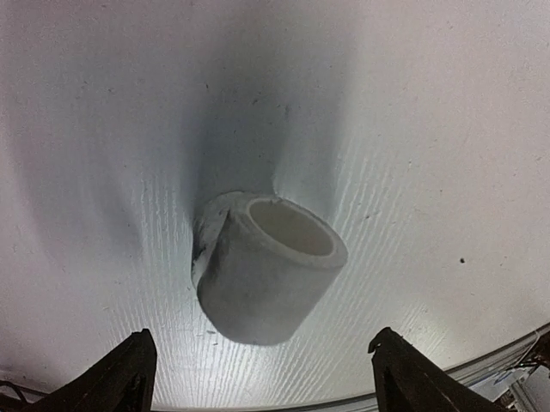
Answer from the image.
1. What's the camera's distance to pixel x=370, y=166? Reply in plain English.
12 centimetres or so.
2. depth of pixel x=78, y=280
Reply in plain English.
Roughly 12 centimetres.
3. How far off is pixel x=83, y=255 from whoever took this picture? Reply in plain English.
Roughly 12 centimetres.
